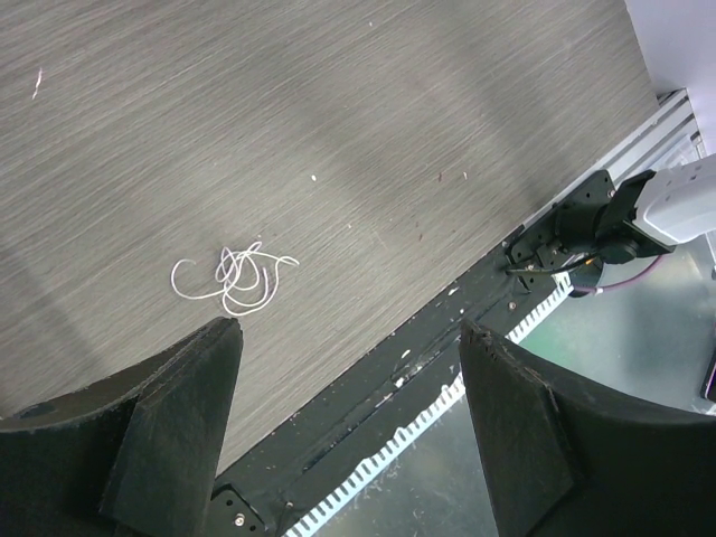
the point at [686, 109] depth	67 centimeters.
camera range to the point at [695, 45]	62 centimeters.
range offset the point at [659, 377] behind the point at [487, 101]	17 centimeters.
the point at [417, 20] distance from viewpoint	48 centimeters.
the point at [71, 24] distance to camera	35 centimeters.
measured depth of the point at [196, 34]	39 centimeters.
spatial distance the point at [71, 24] to the point at [196, 34]	10 centimeters.
